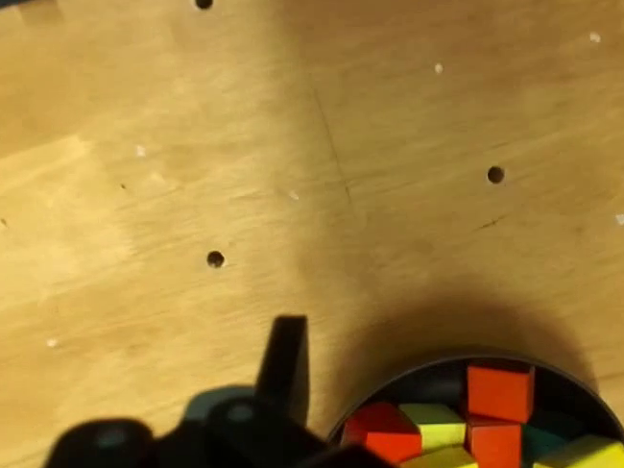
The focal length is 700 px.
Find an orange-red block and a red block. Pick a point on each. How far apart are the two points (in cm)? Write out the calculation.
Orange-red block: pixel (501, 384), depth ~ 37.5 cm
Red block: pixel (381, 428), depth ~ 37.6 cm
Gap in the image plane ~ 6.8 cm
Depth gap = 37.6 - 37.5 = 0.1 cm
Total distance = sqrt(gap in the image plane**2 + depth gap**2) = sqrt(6.8**2 + 0.1**2) = 6.8 cm
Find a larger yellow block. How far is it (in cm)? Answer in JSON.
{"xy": [437, 421], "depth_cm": 38.3}
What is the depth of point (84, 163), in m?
0.372
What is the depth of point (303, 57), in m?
0.365
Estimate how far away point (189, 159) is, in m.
0.374
